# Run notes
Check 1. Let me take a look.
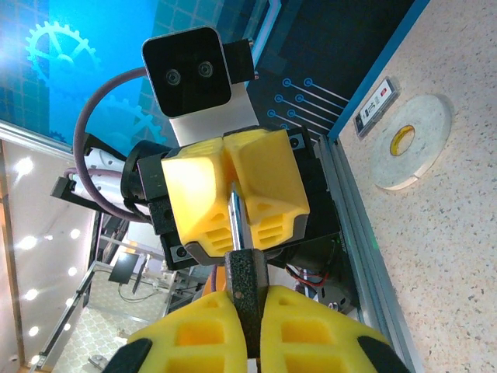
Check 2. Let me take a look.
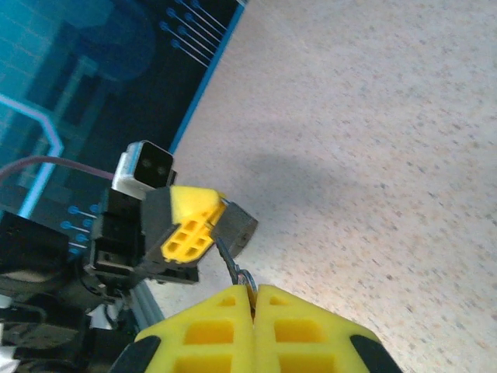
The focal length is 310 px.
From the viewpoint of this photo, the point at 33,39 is 0.58 m away.
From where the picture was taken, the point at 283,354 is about 0.06 m away.
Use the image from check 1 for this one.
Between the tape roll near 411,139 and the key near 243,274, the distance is 0.36 m.
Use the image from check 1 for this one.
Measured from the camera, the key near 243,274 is 0.08 m away.
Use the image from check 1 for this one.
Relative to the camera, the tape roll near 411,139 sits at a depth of 0.37 m.
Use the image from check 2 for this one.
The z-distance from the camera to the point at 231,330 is 0.07 m.
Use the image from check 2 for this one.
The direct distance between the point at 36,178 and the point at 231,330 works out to 0.71 m.
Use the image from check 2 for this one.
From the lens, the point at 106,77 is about 0.66 m away.
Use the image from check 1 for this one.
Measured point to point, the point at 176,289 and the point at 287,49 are 3.21 m apart.
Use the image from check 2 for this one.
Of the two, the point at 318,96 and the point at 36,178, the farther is the point at 36,178.
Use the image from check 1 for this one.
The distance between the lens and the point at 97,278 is 3.30 m.
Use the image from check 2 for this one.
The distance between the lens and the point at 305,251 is 0.29 m.
